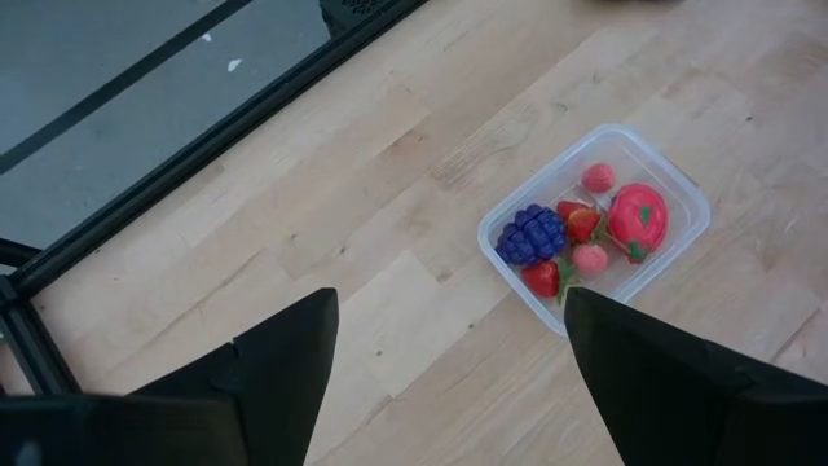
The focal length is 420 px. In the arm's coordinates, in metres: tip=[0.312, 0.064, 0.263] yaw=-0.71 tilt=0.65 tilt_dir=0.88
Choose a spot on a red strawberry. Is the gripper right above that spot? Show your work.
Red strawberry: at (585, 219)
Where the gripper would land: (434, 351)
Gap right in the image: about 0.128 m
Gap up in the image: about 0.105 m
Image right, in the arm's axes = (cos(yaw), sin(yaw)) = (cos(-0.71), sin(-0.71)) = (0.758, -0.652)
Image up, in the arm's axes = (-sin(yaw), cos(yaw)) = (0.652, 0.758)
Move = gap right * image right + gap up * image up = 0.128 * (0.758, -0.652) + 0.105 * (0.652, 0.758) = (0.165, -0.004) m
Goal = tip + move = (0.312, 0.064) + (0.165, -0.004) = (0.477, 0.060) m
Distance to move = sqrt(0.165^2 + (-0.004)^2) = 0.165 m
Lined up (within 0.02 m)? 0.165 >= 0.02, so no
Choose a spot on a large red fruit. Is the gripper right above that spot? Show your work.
Large red fruit: at (637, 218)
Where the gripper would land: (434, 351)
Gap right in the image: about 0.168 m
Gap up in the image: about 0.104 m
Image right, in the arm's axes = (cos(yaw), sin(yaw)) = (cos(-0.71), sin(-0.71)) = (0.758, -0.652)
Image up, in the arm's axes = (-sin(yaw), cos(yaw)) = (0.652, 0.758)
Move = gap right * image right + gap up * image up = 0.168 * (0.758, -0.652) + 0.104 * (0.652, 0.758) = (0.195, -0.031) m
Goal = tip + move = (0.312, 0.064) + (0.195, -0.031) = (0.507, 0.033) m
Distance to move = sqrt(0.195^2 + (-0.031)^2) = 0.197 m
Lined up (within 0.02 m)? 0.197 >= 0.02, so no
